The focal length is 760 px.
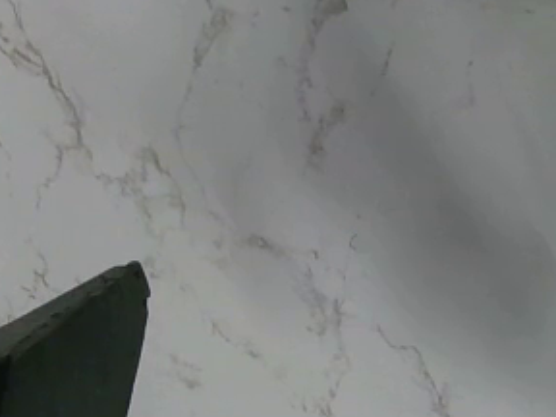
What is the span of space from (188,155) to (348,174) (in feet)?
0.134

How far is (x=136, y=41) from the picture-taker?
181 millimetres

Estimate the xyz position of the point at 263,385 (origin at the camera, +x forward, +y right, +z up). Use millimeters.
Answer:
(204, -3, -47)

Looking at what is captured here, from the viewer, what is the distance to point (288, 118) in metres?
0.172

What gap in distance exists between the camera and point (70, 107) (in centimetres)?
19.5

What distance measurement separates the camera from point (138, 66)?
183 mm

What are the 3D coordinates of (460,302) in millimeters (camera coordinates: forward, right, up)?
(172, 42, -22)

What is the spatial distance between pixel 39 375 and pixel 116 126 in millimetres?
96

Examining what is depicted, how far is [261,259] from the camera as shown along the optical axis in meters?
0.189

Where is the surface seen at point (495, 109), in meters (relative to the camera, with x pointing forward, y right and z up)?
(0.152, 0.045, 0.021)

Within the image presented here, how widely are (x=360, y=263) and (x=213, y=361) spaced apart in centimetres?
5.5

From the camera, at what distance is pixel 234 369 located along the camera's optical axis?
0.675ft

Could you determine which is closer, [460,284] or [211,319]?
[460,284]

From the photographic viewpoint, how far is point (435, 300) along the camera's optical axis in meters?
0.174

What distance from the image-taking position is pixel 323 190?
17.5 centimetres

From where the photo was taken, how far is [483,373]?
0.579 ft

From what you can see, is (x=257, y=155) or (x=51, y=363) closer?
(x=51, y=363)

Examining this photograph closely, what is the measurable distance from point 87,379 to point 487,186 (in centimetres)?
8.8

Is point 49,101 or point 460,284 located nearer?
point 460,284

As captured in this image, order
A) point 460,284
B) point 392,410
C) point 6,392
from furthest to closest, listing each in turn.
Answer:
point 392,410 → point 460,284 → point 6,392

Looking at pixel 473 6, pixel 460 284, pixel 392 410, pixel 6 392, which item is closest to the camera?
pixel 6 392

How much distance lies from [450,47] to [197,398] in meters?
0.121

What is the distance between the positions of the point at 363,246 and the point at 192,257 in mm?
47
